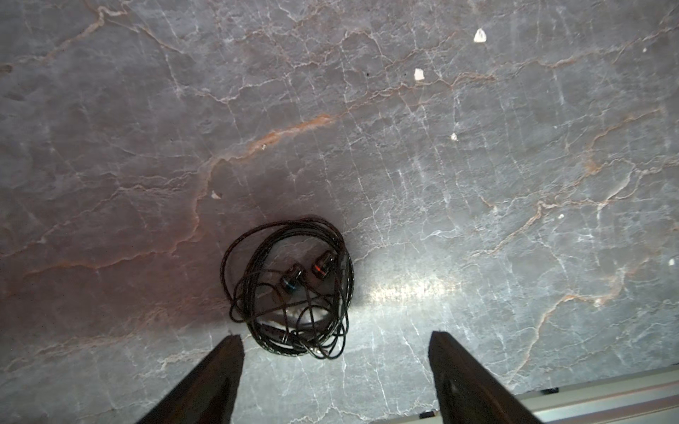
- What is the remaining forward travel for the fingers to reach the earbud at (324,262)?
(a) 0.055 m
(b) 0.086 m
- (a)
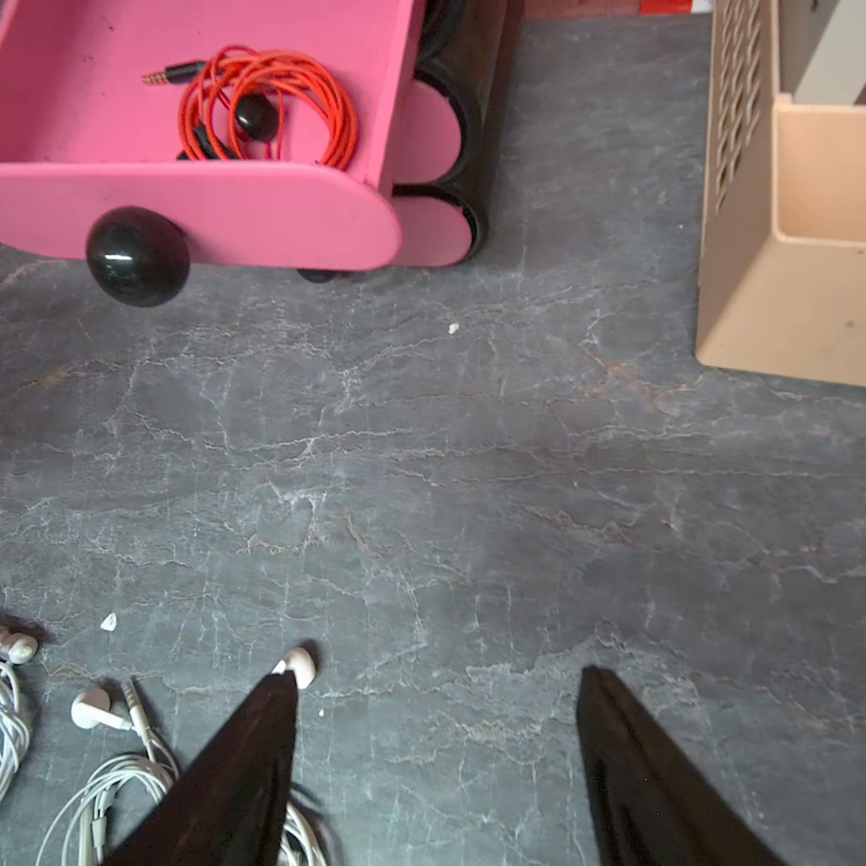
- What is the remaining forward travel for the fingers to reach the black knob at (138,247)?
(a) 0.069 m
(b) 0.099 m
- (b)
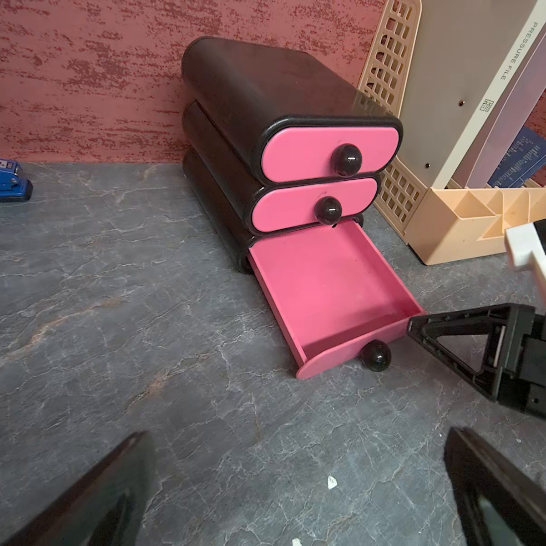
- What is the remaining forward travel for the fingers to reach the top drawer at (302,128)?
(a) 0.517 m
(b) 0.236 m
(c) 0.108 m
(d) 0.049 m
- (b)
